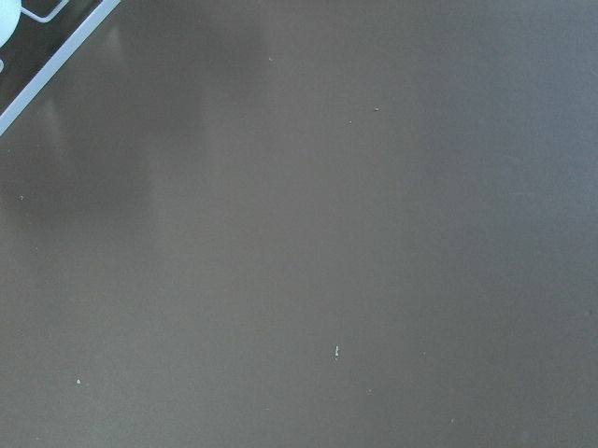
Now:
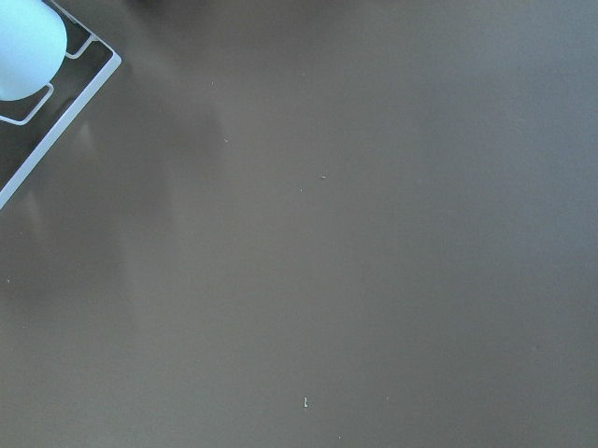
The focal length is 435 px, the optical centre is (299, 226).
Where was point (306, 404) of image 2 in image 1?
[337, 353]
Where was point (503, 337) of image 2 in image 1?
[554, 298]
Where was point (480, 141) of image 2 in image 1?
[553, 82]
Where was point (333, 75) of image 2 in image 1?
out of view
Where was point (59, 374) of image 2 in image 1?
[73, 301]
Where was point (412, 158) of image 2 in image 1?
[476, 94]
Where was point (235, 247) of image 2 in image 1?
[273, 179]
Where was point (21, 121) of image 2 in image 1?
[43, 18]
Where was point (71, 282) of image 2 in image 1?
[91, 203]
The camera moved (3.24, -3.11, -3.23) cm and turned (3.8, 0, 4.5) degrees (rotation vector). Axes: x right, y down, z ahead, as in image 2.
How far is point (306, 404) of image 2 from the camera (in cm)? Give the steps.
Match in image 1: (337, 353)
Lens distortion: small
Corrected for the turn = (337, 353) rotated by (-3.8, 0, -4.5) degrees = (349, 381)
Shift in x = 349 − 306 = 43 px
Pixels from centre = 349 − 299 = 50 px
Depth = (focal length × move right − pixels from centre × move ahead) / shift = (435 × 3.24 − 50 × (-3.23)) / 43 = (1409.4 − (-161.5)) / 43 = 1570.9 / 43 = 36.5 cm
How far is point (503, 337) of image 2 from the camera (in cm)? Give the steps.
Match in image 1: (554, 298)
Lens distortion: small
Corrected for the turn = (554, 298) rotated by (-3.8, 0, -4.5) degrees = (563, 307)
Shift in x = 563 − 503 = 60 px
Pixels from centre = 563 − 299 = 264 px
Depth = (focal length × move right − pixels from centre × move ahead) / shift = (435 × 3.24 − 264 × (-3.23)) / 60 = (1409.4 − (-852.72)) / 60 = 2262.12 / 60 = 37.7 cm
